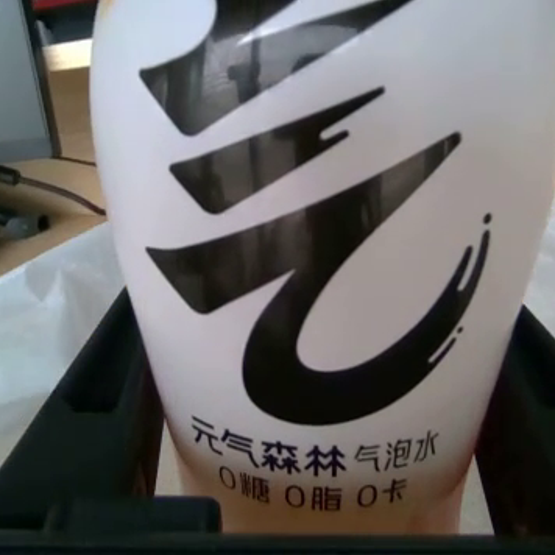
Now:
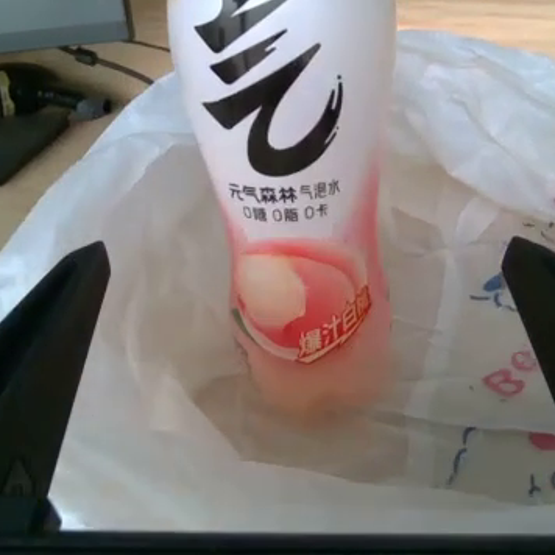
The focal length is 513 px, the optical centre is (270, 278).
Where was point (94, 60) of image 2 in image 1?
[16, 179]
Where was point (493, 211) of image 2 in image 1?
hidden
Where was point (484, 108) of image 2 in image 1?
hidden
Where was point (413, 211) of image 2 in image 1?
hidden
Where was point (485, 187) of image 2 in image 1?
hidden
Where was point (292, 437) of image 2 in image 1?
out of view
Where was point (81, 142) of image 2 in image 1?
[4, 268]
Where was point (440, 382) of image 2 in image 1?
out of view
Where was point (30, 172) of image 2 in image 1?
out of view
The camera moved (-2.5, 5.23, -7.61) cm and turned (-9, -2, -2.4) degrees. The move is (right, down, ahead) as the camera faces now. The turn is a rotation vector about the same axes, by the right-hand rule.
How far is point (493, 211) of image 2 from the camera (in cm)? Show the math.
Match in image 1: hidden, so can't triangulate
Depth by eye ≈ 29.4 cm
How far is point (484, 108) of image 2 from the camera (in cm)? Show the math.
Match in image 1: hidden, so can't triangulate
Depth by eye ≈ 27.5 cm
